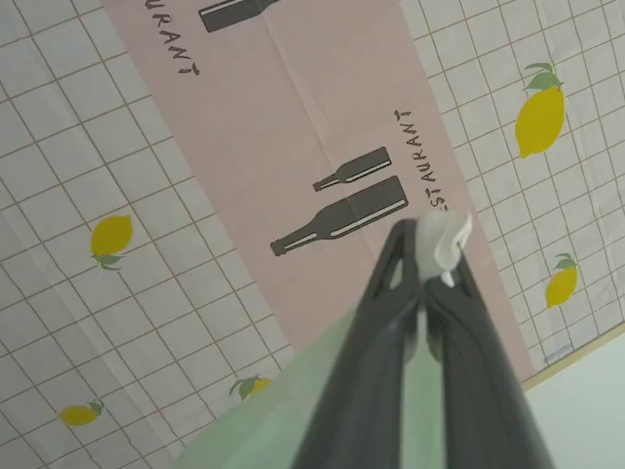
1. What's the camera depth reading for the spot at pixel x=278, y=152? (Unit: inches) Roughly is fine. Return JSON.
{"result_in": 22}
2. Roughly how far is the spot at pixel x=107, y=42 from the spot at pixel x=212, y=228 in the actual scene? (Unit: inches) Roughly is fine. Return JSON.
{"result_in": 10}
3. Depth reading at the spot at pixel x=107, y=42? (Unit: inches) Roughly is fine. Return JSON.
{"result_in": 21}
